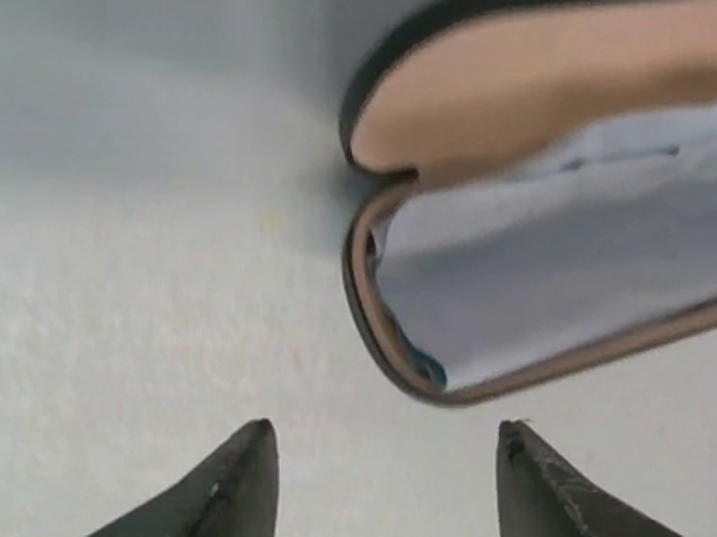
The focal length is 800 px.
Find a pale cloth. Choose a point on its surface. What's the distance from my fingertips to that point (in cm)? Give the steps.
Where the fingertips would meet: at (384, 440), depth ≈ 14.9 cm
Pale cloth: at (578, 258), depth ≈ 22.7 cm
Ahead = object depth - fingertip depth = 22.7 - 14.9 = 7.8 cm
Right of the fingertips ≈ 5.4 cm
Down from the fingertips ≈ -4.2 cm
Total distance = √(ahead² + right² + down²) = √(7.8² + 5.4² + (-4.2)²) = 10.4 cm
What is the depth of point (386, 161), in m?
0.200
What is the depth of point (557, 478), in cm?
11.1
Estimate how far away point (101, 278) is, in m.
0.187
